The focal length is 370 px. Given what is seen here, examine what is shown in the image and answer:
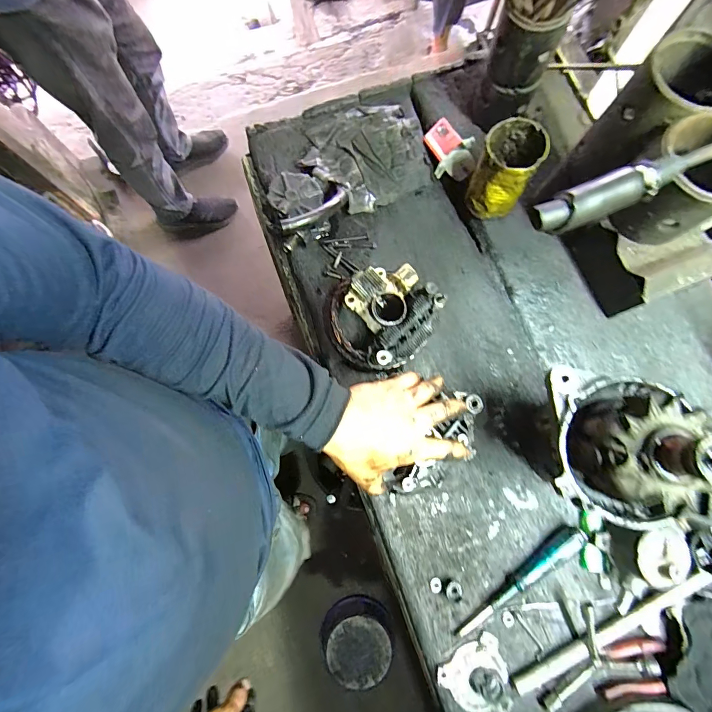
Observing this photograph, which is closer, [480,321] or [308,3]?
[480,321]

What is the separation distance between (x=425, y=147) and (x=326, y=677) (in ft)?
4.67

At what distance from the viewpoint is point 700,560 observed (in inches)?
17.24

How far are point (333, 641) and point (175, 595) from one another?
44.56 inches

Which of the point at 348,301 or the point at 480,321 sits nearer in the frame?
the point at 348,301

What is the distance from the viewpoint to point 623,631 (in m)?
0.45

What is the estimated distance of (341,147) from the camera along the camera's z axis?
0.57m

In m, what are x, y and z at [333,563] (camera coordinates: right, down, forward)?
(-0.074, 0.671, 1.196)

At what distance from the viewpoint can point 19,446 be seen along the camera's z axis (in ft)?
0.53

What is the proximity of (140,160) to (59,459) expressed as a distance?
1.10 m

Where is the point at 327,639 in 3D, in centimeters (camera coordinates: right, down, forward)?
(-8.5, 85.3, 111.1)

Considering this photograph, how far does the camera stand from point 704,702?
1.394ft

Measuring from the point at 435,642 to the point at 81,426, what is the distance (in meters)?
0.47

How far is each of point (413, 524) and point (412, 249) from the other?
38.8cm

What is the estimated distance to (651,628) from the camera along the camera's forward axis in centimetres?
44.8

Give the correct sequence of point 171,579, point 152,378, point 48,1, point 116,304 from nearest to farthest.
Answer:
point 171,579, point 116,304, point 152,378, point 48,1

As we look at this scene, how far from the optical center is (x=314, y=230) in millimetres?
548

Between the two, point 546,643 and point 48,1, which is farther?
point 48,1

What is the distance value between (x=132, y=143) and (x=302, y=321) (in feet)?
2.55

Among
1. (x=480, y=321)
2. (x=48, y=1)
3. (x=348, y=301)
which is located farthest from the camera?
(x=48, y=1)

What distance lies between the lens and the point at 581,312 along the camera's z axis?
20.98 inches

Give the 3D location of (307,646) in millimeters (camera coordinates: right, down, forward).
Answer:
(-151, 910, 1157)

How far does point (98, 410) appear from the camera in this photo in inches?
9.05
